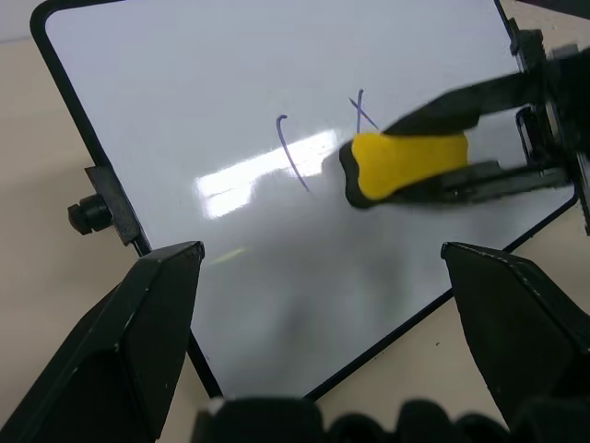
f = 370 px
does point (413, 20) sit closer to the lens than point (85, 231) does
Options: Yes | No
No
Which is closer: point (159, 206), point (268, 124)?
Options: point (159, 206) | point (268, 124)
point (159, 206)
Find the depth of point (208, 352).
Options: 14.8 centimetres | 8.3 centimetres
14.8 centimetres
